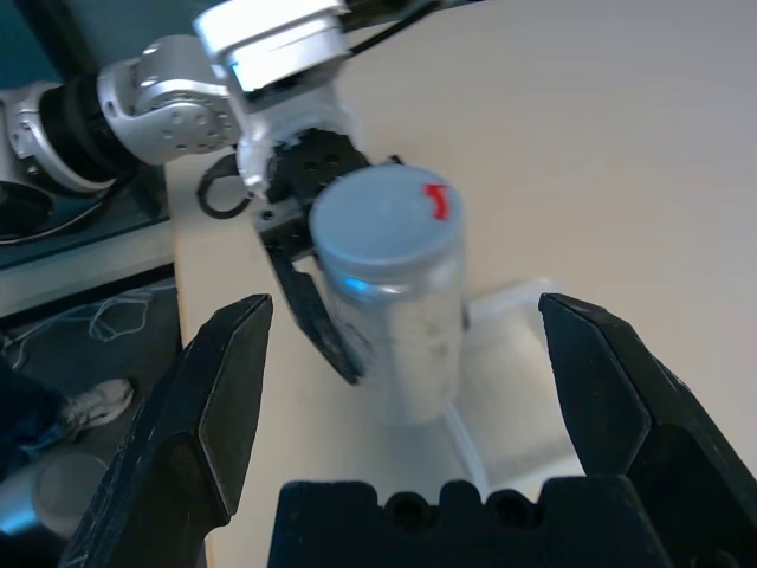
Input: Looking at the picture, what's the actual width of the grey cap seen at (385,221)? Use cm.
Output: Close to 4.7 cm.
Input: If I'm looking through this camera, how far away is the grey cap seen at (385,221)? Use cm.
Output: I'd say 14.3 cm.
